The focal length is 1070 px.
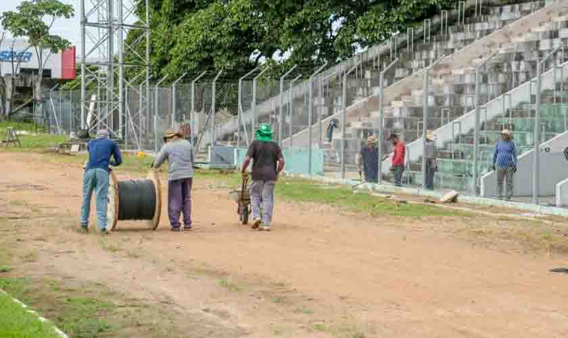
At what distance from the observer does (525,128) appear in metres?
27.3

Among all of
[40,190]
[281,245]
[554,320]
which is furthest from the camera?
[40,190]

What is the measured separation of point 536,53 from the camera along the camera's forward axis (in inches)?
1310

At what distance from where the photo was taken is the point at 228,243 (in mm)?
16250

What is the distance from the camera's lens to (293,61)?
44.0m

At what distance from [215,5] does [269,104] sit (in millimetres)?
13719

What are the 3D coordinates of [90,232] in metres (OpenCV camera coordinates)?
(-3.15, 1.04, 17.42)

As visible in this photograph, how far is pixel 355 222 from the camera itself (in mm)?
20141

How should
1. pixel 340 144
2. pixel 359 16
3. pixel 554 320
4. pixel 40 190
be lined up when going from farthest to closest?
pixel 359 16, pixel 340 144, pixel 40 190, pixel 554 320

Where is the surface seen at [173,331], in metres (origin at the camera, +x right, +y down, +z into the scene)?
(-1.02, 1.50, 9.83)

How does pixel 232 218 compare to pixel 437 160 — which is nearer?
pixel 232 218

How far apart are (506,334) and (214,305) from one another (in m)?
3.07

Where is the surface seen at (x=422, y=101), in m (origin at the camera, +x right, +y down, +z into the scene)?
(4.36, -2.12, 33.72)

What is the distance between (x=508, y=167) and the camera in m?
23.8

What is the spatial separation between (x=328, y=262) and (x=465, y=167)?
13.1 metres

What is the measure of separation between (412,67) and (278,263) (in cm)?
2630

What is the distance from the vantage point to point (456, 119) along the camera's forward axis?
95.3 feet

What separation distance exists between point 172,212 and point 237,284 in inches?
225

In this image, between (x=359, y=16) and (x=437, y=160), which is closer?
(x=437, y=160)

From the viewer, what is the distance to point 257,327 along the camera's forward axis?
10.1 m

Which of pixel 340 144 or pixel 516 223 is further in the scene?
pixel 340 144

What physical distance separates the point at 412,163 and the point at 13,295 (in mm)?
19385

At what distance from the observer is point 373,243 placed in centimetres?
1683
